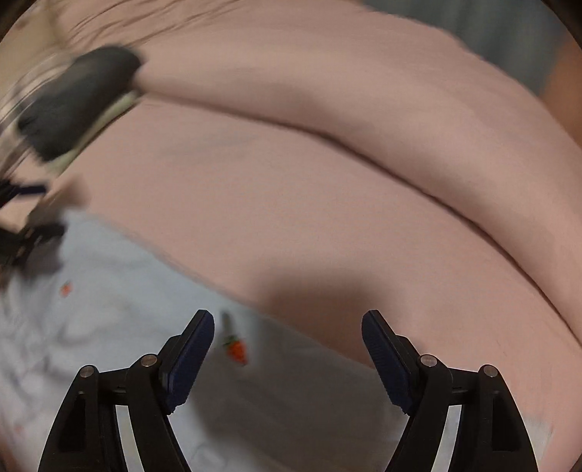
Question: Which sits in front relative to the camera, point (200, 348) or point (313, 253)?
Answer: Point (200, 348)

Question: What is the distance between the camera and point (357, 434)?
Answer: 9.9 centimeters

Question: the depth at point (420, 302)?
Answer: 14.3 centimeters

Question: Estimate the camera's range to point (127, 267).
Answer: 14.7 centimeters

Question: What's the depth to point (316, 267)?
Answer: 15.5 centimeters

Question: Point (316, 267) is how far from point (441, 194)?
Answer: 12.8 centimeters

